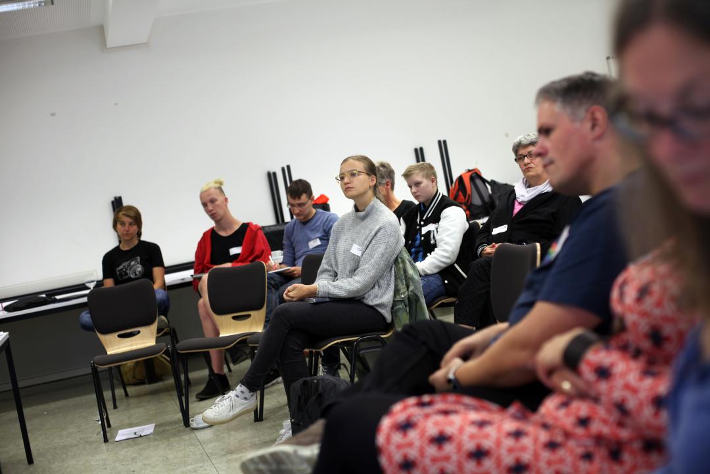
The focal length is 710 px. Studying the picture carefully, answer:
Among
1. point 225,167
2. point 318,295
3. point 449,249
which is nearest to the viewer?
point 318,295

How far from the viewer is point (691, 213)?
81 cm

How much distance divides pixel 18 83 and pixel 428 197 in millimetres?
4308

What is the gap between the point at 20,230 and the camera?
260 inches

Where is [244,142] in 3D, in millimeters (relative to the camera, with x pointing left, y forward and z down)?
(1110, 7074, -945)

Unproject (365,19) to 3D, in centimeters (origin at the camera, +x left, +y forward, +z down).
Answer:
(-11, 742, -228)

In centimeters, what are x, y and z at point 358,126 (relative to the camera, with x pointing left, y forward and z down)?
(-4, 737, -115)

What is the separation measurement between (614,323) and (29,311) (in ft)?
15.5

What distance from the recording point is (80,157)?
6684mm

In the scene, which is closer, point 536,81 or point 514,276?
point 514,276

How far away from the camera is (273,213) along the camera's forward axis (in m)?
7.12

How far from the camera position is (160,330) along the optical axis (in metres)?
4.91

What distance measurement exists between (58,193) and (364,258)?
14.4 ft

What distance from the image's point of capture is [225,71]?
7.02 m

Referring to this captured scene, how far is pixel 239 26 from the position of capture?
279 inches

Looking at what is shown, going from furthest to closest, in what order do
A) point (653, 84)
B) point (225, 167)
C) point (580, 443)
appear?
point (225, 167) → point (580, 443) → point (653, 84)

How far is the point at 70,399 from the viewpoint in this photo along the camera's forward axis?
5328mm

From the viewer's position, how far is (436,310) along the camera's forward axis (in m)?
6.21

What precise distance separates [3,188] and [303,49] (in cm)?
318

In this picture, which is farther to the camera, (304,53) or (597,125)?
(304,53)

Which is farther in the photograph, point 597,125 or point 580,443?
point 597,125

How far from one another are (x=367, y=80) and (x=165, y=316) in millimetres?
3543

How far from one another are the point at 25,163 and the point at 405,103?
12.4ft
